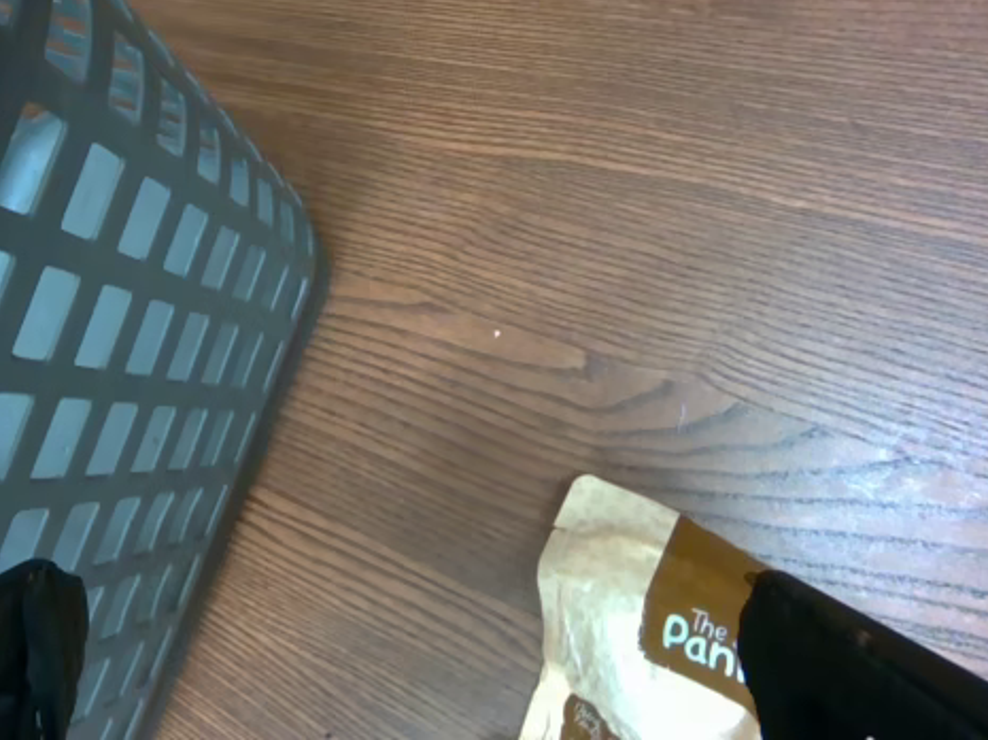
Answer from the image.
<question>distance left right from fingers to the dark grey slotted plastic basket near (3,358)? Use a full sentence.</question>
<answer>The lateral shift required before the jaws line up with the dark grey slotted plastic basket near (3,358) is 0.104 m to the left.</answer>
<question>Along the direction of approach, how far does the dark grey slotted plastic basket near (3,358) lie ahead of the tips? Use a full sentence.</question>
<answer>Ignoring sideways offset, the dark grey slotted plastic basket near (3,358) is ahead of the fingertips along the gripper's axis by 0.089 m.</answer>
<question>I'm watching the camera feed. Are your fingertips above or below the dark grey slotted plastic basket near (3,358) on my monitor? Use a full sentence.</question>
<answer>The fingertips appear below the dark grey slotted plastic basket near (3,358) in the camera image.</answer>
